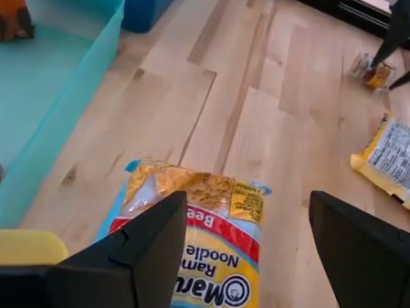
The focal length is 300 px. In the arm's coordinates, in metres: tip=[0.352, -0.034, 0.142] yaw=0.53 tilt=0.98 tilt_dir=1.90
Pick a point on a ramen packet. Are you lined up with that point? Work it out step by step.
Ramen packet: at (198, 235)
Going straight down, the gripper lands at: (191, 269)
Gap right in the image: about 0.003 m
Gap up in the image: about 0.023 m
Image right, in the arm's axes = (cos(yaw), sin(yaw)) = (cos(0.53), sin(0.53)) = (0.863, 0.506)
Image up, in the arm's axes = (-sin(yaw), cos(yaw)) = (-0.506, 0.863)
Move = gap right * image right + gap up * image up = 0.003 * (0.863, 0.506) + 0.023 * (-0.506, 0.863) = (-0.009, 0.021) m
New position = tip + move = (0.352, -0.034) + (-0.009, 0.021) = (0.343, -0.013) m
Length of the move = sqrt((-0.009)^2 + 0.021^2) = 0.023 m
Lined up (within 0.02 m)? 0.023 >= 0.02, so no
